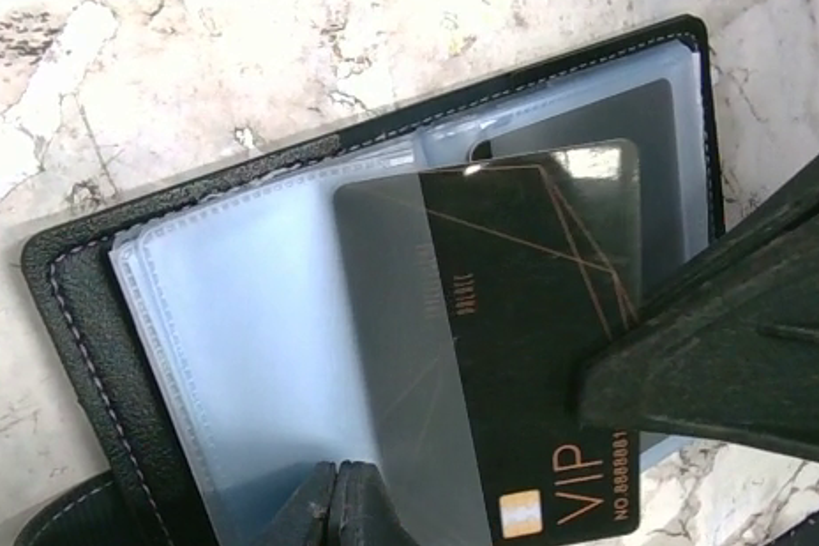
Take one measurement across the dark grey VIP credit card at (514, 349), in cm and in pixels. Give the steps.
Actual size ≈ 8.2 cm
Endpoints: (483, 163), (547, 545)
Size in the image = √((547 - 483)² + (545 - 163)²) = 387 px
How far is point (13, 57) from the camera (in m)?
0.111
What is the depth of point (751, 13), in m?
0.195
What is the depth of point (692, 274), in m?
0.144
